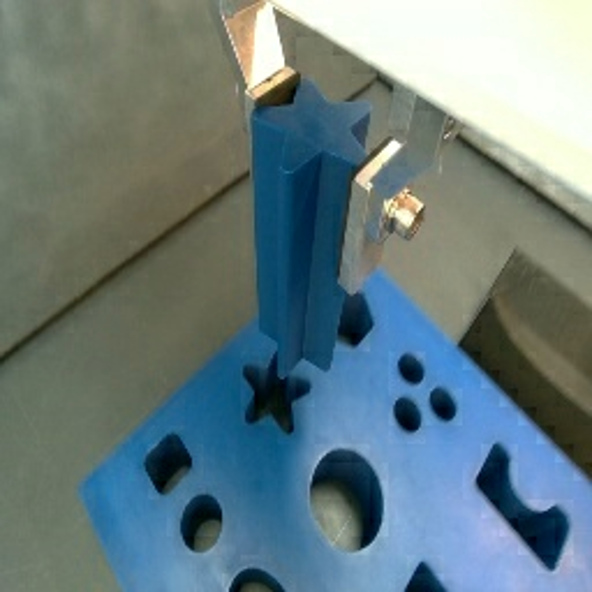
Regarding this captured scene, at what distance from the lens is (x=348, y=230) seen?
117 millimetres

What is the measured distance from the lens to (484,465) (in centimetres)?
24.1

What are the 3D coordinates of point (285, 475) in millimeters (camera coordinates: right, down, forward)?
(-2, 77, 211)

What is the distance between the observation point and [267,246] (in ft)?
0.487

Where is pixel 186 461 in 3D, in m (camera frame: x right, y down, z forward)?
(-0.070, 0.083, 0.244)

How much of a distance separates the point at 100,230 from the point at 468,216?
37.4 centimetres

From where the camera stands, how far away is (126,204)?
0.325 meters

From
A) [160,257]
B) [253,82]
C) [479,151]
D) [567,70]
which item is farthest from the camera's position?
[479,151]

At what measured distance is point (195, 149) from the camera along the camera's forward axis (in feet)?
1.181

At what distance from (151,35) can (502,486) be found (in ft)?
1.266

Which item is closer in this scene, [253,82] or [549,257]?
[253,82]

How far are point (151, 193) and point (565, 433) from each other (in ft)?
1.203

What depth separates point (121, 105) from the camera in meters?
0.315

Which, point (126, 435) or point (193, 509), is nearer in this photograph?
point (193, 509)

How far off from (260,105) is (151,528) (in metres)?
0.170

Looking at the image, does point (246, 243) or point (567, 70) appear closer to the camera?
point (567, 70)

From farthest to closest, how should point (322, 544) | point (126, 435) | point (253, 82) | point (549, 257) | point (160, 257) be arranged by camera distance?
point (549, 257), point (160, 257), point (126, 435), point (322, 544), point (253, 82)

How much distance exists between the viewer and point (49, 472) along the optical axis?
0.247 metres

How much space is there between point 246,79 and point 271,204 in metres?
0.034

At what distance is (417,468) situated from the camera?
0.218m

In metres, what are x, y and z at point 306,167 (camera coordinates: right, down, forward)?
(0.005, -0.031, 0.113)

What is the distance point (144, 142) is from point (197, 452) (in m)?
0.225

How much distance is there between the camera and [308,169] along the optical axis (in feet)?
0.377
